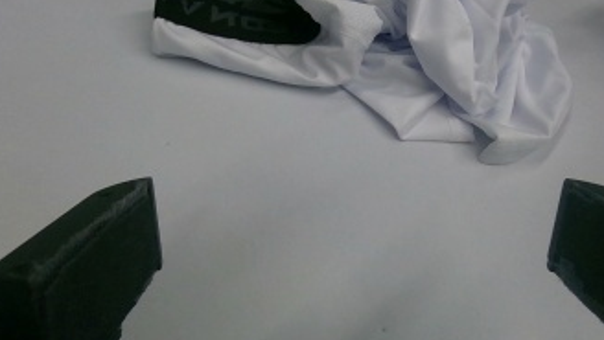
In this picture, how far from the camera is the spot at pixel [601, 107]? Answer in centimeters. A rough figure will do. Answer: 27 centimeters.
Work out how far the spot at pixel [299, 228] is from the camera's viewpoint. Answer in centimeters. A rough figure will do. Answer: 17 centimeters.
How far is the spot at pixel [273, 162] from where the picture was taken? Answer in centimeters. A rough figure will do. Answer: 19 centimeters.
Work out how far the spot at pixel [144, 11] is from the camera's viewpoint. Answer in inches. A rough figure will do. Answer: 10 inches.
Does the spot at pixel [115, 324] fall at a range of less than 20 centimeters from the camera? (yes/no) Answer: Yes.
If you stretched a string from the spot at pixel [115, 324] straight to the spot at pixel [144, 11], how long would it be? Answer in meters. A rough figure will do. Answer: 0.24 meters.
